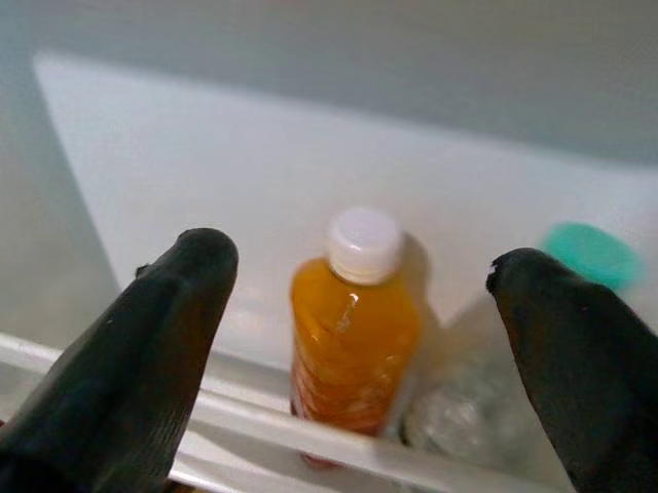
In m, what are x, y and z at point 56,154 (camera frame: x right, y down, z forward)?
(-0.140, -0.047, 0.209)

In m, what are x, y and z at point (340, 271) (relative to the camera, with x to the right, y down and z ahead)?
(0.005, 0.011, 0.164)

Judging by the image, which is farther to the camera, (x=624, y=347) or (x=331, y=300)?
(x=331, y=300)

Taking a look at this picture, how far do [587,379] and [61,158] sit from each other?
0.243 m

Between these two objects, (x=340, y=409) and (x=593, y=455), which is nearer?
(x=593, y=455)

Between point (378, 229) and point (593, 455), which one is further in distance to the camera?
point (378, 229)

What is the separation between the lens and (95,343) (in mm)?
61

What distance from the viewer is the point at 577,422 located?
6.9 centimetres

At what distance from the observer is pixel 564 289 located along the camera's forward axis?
0.253 feet

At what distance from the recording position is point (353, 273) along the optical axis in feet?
0.527

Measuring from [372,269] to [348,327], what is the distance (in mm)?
28

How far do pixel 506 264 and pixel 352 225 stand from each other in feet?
0.245

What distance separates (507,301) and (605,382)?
33 millimetres

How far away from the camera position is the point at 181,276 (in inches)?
2.94

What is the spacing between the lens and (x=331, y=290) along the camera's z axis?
6.78 inches

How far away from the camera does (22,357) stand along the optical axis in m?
0.203

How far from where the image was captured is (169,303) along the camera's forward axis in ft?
0.223

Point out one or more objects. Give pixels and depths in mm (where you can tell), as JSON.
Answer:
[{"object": "orange juice bottle", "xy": [354, 328], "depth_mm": 170}, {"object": "teal cap", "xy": [591, 255]}]
